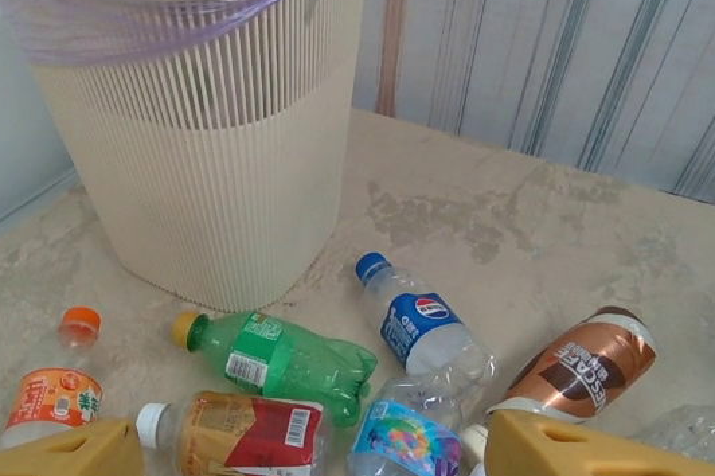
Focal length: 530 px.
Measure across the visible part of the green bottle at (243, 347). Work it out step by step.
Physical size: about 15.8 cm
Edge pixels: (177, 323), (366, 392)
Size in the image = sqrt((366 - 177)^2 + (392 - 323)^2) = 201 px
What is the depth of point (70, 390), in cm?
36.2
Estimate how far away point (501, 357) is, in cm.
44.1
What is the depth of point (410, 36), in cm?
72.8
